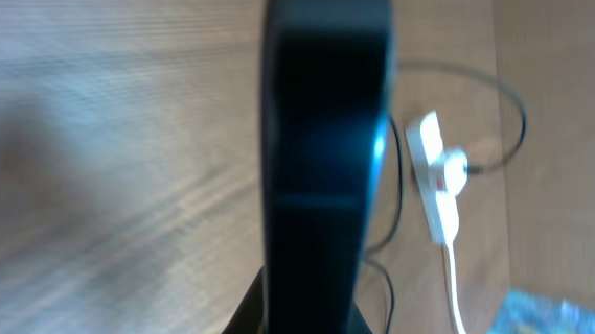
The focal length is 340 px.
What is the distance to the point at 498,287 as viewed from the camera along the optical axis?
81.0 centimetres

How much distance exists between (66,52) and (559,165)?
2.961 feet

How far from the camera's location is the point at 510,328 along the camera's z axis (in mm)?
934

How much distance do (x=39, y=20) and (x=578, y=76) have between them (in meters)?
0.876

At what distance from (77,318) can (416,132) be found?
0.425 metres

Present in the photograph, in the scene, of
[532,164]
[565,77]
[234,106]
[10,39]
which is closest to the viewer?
[10,39]

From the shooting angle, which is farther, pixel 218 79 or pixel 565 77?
pixel 565 77

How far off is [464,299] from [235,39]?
64.0 centimetres

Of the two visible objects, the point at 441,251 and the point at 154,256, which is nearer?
the point at 154,256

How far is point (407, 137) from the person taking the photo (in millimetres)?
482

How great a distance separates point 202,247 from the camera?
25.9cm

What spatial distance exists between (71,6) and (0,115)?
0.246ft

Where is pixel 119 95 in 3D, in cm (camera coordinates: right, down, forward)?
(-11.5, -4.6, 21.4)

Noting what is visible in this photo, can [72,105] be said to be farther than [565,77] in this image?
No

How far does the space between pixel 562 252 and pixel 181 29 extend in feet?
3.078

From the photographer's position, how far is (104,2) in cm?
20.6

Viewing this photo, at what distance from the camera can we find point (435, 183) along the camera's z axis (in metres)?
0.479

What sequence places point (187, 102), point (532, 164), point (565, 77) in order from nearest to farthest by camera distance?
point (187, 102) → point (565, 77) → point (532, 164)

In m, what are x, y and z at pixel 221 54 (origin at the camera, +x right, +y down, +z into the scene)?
(-0.061, -0.089, 0.267)

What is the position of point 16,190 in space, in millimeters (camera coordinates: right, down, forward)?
(-153, 13, 178)

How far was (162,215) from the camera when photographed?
0.775ft

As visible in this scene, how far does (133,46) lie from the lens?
0.220 meters

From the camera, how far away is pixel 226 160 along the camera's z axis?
0.273m
